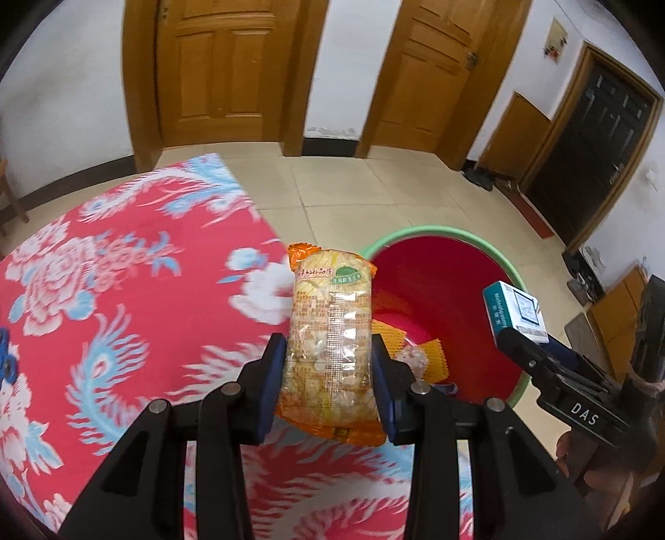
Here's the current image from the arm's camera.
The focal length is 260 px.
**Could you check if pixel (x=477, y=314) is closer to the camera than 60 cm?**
Yes

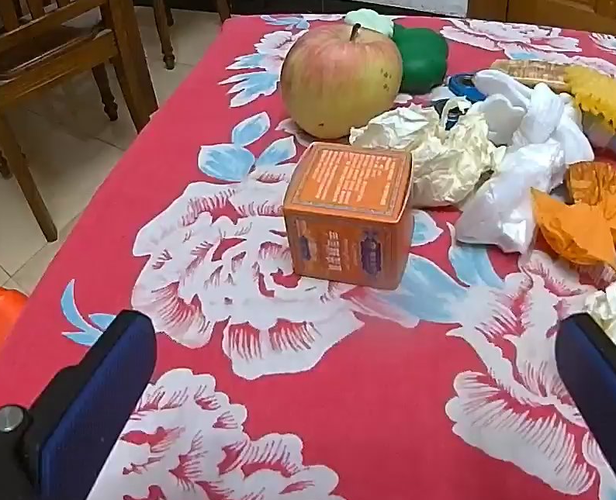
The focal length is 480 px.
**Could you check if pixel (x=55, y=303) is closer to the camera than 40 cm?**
Yes

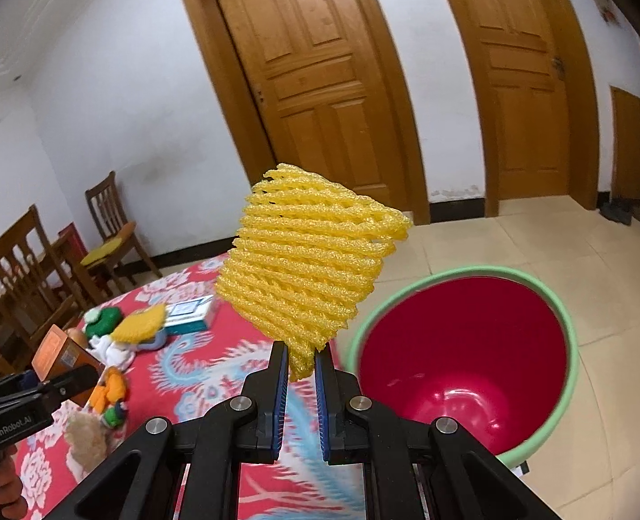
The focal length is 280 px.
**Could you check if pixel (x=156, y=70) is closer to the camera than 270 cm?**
Yes

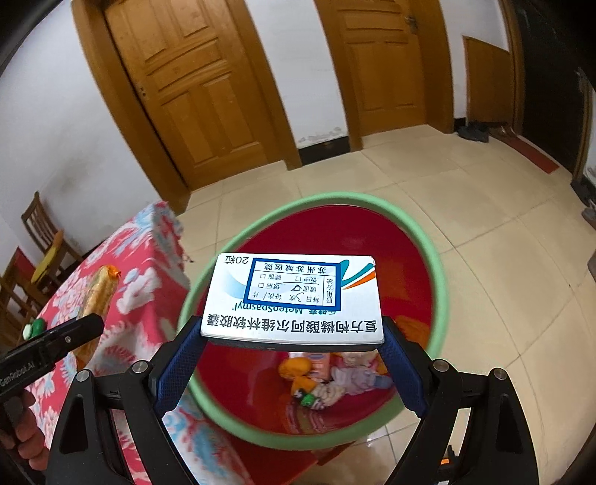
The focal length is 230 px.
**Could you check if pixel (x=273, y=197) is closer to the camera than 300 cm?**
Yes

